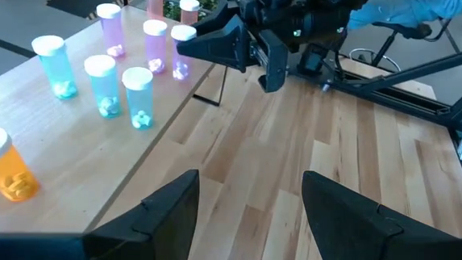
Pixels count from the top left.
Query: To be horizontally centred in the wrist-camera photo, does the pink white-capped bottle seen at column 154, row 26 need to move right or left?
Result: right
Query: Does the pink white-capped bottle span more than 0.01 m in width?
Result: yes
